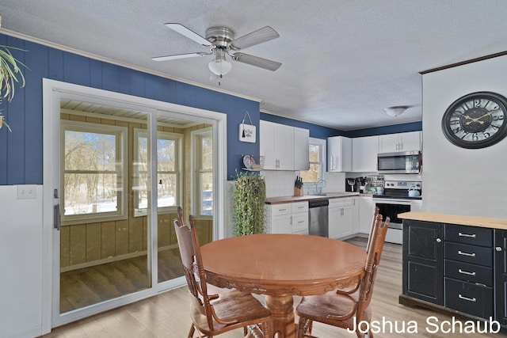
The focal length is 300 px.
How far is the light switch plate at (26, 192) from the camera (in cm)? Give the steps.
Edges: (16, 192), (36, 192)
Real size ~ 16.2 cm
Apparent size = 36 - 16 = 20 px
Depth = focal length * real size / apparent size = 300 * 16.2 / 20 = 243.0 cm
